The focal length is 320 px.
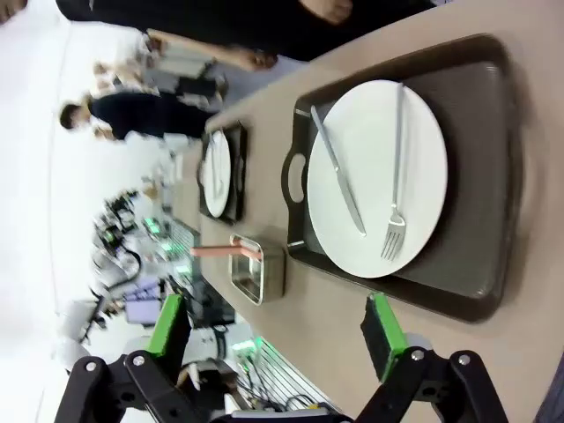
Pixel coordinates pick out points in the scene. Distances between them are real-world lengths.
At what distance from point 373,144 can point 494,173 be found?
17.3 cm

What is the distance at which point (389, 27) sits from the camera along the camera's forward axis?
38.1 cm

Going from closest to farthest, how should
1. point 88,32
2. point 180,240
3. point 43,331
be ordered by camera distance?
point 180,240 → point 88,32 → point 43,331

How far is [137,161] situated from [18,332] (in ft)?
10.567

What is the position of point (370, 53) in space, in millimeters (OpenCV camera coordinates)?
(131, -246, 424)

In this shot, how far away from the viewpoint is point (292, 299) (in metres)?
0.619

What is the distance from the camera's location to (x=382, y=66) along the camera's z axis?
0.358 m

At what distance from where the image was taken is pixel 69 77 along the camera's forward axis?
10.833ft

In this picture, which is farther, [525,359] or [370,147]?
[370,147]

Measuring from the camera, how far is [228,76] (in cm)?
357.3

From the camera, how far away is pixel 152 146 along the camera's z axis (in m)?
4.128

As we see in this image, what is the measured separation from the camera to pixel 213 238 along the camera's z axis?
3.539 feet

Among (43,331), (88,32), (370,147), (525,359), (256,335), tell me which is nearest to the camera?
(525,359)

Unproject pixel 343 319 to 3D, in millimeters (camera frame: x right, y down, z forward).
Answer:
(94, 160, 479)

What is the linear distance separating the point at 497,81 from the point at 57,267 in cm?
483.6

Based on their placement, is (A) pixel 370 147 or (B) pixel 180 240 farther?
(B) pixel 180 240

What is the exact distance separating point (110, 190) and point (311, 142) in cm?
414.1

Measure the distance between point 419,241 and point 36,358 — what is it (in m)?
5.466

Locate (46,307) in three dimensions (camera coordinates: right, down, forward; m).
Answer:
(-3.411, 1.305, 3.576)

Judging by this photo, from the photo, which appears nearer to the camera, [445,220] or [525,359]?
[525,359]

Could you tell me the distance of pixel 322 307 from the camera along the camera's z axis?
0.531 meters

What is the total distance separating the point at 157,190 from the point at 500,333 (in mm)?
4437

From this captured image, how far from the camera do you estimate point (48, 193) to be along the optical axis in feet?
11.338
